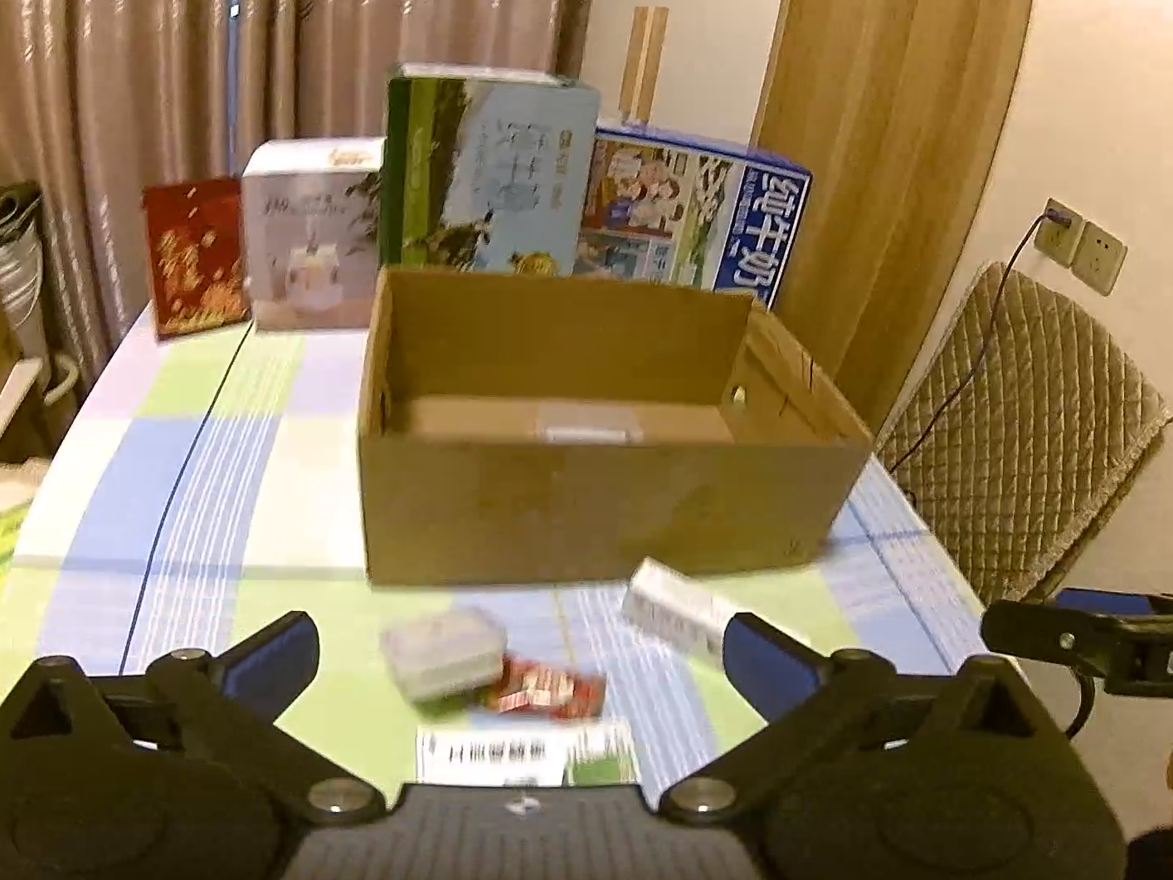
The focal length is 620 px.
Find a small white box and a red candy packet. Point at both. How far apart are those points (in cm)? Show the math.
Small white box: pixel (444, 653), depth: about 30.8 cm
Red candy packet: pixel (531, 687), depth: about 33.7 cm
Offset in the image plane: about 5.4 cm
Depth offset = 33.7 - 30.8 = 2.9 cm
Total distance = sqrt(offset in the image plane^2 + depth offset^2) = sqrt(5.4^2 + 2.9^2) = 6.1 cm
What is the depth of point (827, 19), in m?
0.560
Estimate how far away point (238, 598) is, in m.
0.368
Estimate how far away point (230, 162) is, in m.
1.216
